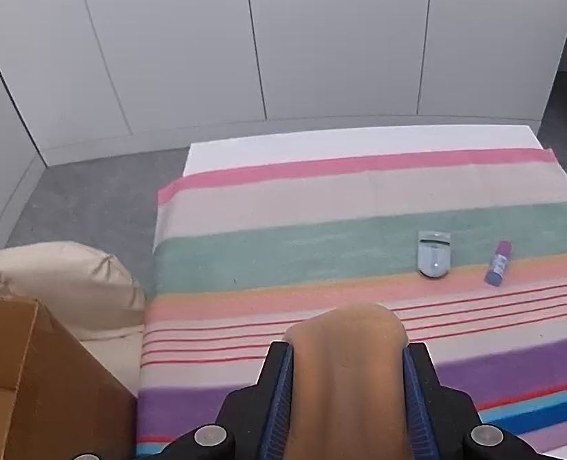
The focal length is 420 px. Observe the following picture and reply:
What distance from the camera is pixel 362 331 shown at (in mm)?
122

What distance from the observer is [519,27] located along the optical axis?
952mm

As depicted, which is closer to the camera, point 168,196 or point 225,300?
point 225,300

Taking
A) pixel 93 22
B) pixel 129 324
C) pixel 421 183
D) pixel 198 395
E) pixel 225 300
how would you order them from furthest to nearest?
pixel 93 22 → pixel 421 183 → pixel 129 324 → pixel 225 300 → pixel 198 395

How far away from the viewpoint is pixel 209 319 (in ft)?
1.43

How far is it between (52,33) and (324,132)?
3.261ft

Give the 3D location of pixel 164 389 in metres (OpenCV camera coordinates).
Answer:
(-0.122, 0.155, 0.388)

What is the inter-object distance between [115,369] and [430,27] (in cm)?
107.8

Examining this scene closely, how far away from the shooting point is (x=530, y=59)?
1.02 m

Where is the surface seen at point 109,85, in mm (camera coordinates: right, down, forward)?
(-559, -452, 1202)

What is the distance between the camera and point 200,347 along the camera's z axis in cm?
41.5

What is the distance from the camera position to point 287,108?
4.118ft

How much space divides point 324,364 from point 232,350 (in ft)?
1.02

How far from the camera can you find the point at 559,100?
54.74 inches

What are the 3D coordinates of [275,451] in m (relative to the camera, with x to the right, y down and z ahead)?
(-0.003, 0.047, 0.082)

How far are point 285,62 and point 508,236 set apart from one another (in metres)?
0.87

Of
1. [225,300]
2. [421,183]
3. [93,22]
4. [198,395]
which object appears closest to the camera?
[198,395]

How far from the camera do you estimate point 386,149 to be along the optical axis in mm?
580

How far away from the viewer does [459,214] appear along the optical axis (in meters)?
0.49

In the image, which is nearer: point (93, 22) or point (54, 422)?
point (54, 422)

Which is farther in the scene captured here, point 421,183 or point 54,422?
point 421,183

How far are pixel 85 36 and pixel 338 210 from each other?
1026 millimetres

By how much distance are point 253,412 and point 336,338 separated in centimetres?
4.3
